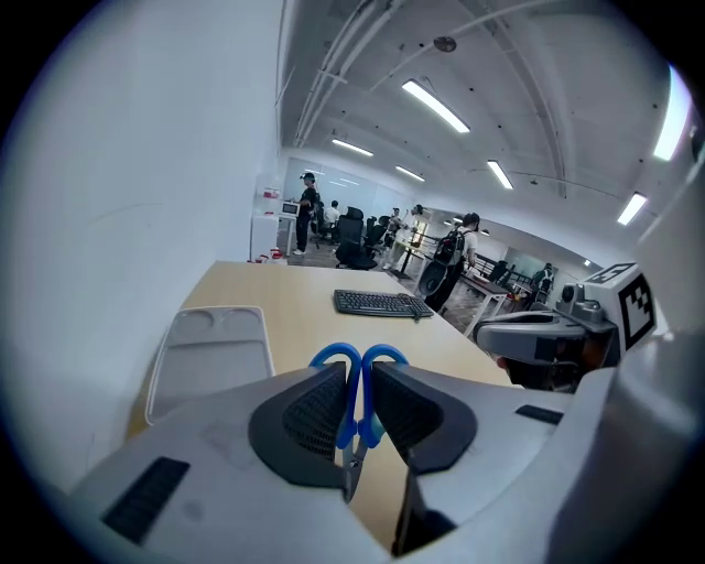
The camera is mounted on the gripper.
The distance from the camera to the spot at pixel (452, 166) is 4.17m.
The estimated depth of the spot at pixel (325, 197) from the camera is 4.84m.
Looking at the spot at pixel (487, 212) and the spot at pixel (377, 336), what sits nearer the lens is the spot at pixel (377, 336).
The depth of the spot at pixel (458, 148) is 3.14m.
